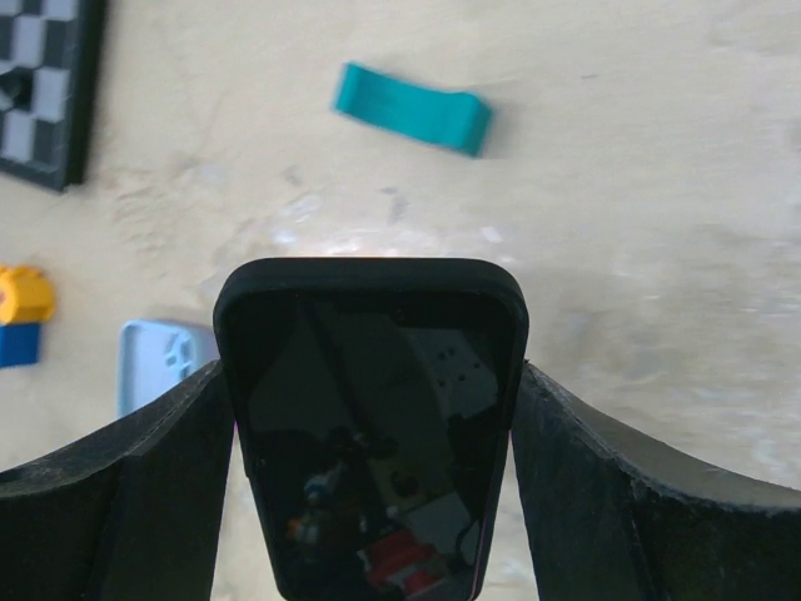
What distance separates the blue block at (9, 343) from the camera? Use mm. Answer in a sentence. I'd say 436 millimetres.
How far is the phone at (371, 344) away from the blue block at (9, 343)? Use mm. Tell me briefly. Straight line: 429 millimetres.
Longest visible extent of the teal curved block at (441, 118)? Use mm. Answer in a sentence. That's around 75 millimetres.
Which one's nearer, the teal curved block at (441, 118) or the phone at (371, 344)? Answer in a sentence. The nearer one is the phone.
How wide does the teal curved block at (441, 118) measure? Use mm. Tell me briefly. About 24 millimetres.
